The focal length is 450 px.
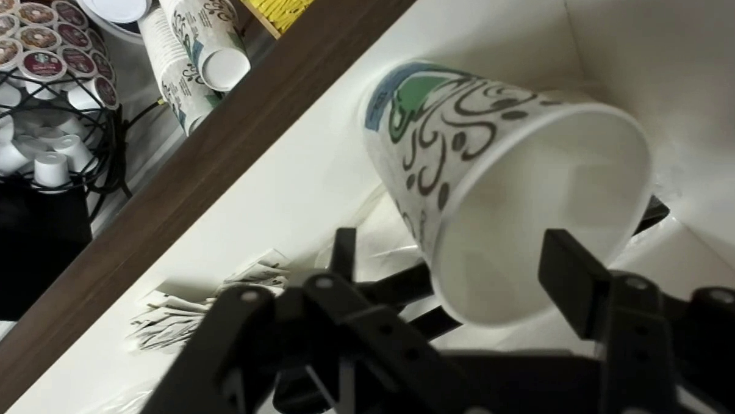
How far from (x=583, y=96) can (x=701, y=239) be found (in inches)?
7.29

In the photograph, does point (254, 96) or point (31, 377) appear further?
point (31, 377)

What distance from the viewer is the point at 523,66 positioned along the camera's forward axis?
0.27 metres

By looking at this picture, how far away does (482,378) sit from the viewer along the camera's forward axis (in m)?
0.09

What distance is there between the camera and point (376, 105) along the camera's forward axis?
0.716 feet

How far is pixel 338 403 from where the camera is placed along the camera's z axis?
10.6cm

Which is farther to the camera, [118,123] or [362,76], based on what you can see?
[118,123]

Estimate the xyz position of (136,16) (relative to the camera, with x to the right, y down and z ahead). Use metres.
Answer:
(-0.337, -0.277, 0.654)

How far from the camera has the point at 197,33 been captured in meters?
0.53

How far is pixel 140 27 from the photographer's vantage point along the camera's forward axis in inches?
27.55

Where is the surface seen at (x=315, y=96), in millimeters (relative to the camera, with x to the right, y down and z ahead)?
(-25, -54, 220)

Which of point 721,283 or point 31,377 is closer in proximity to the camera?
point 31,377

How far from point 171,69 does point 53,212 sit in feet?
0.92

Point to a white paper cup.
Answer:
[435,147]

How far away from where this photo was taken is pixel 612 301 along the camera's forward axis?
11.1cm

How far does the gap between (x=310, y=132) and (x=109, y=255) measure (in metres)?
0.15

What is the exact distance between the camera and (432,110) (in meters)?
0.18

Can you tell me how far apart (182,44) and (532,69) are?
46.1 cm
